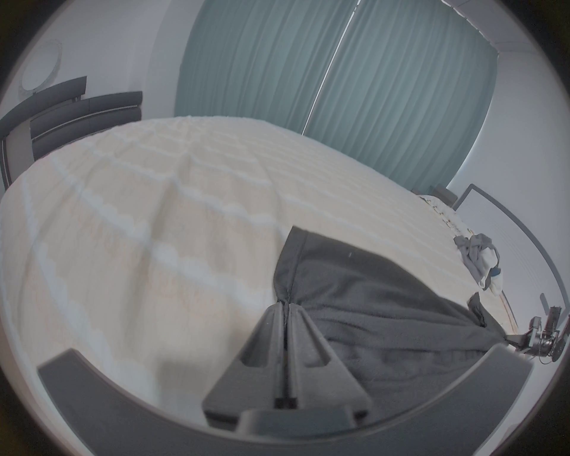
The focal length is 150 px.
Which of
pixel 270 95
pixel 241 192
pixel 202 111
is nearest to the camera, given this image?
pixel 241 192

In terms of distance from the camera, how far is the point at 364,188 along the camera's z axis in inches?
16.40

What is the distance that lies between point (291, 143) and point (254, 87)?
131.3 centimetres

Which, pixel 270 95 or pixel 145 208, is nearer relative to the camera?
pixel 145 208

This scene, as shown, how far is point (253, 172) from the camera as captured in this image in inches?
9.18

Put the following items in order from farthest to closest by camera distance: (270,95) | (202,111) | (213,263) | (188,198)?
(202,111), (270,95), (188,198), (213,263)

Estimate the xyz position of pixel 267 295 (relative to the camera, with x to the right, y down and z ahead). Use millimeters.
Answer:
(-12, 47, 102)

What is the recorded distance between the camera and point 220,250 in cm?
11.5

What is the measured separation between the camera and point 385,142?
4.056ft

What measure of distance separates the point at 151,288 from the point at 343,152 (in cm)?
167.1

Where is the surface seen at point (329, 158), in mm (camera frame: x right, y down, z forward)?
(182, -279, 577)

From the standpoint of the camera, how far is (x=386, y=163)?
134.3cm

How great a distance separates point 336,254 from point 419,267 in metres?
0.189

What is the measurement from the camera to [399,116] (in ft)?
3.495

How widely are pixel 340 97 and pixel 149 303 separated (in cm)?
174.4

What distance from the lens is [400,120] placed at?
108.6 centimetres

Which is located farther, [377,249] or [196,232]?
[377,249]

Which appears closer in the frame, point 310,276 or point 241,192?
point 310,276

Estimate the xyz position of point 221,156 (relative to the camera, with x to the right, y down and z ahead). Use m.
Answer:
(-0.115, -0.130, 0.252)

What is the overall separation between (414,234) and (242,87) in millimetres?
1894

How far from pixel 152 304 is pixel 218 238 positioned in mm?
70

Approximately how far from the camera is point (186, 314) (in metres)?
0.074

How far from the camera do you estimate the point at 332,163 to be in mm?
515
